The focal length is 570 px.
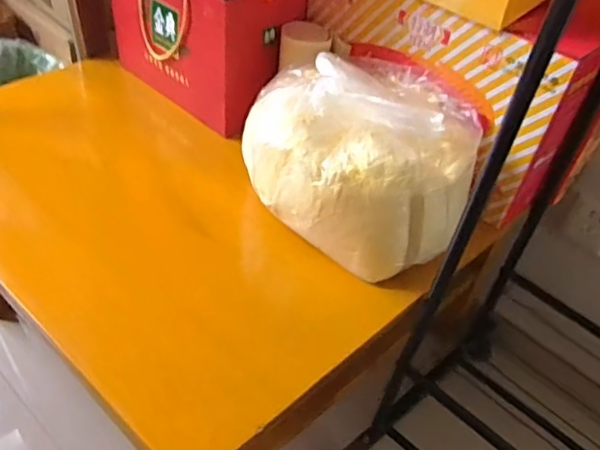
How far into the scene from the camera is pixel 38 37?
4.537ft

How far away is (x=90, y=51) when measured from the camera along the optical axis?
112.5 cm

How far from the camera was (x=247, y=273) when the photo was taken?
0.74 meters

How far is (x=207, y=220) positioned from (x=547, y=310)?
568mm

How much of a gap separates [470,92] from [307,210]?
28.6 centimetres

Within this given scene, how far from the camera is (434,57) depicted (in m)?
0.84

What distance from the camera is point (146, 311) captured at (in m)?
0.65

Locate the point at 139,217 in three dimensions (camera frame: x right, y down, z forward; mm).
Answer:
(-226, -6, 806)

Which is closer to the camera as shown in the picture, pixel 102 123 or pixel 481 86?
pixel 481 86

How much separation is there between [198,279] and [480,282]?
53.5cm

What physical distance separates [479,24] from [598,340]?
1.681 ft

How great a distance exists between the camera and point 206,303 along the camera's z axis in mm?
680

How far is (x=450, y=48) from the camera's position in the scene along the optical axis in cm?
81.8

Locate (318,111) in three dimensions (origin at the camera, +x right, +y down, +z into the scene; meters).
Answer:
(0.021, -0.131, 0.725)

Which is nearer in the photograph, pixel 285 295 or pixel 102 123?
pixel 285 295

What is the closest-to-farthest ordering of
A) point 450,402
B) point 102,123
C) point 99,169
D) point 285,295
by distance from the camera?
point 285,295 < point 450,402 < point 99,169 < point 102,123

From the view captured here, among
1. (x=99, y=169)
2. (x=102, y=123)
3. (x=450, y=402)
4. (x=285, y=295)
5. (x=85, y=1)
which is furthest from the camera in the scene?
(x=85, y=1)

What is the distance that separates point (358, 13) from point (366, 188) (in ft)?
1.10

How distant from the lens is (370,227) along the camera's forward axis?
2.343 feet

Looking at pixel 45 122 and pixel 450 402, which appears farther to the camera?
pixel 45 122

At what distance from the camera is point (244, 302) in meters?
0.69

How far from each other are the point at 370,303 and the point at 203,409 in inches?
10.36

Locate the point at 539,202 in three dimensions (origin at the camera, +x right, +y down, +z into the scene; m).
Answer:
(0.373, -0.029, 0.928)
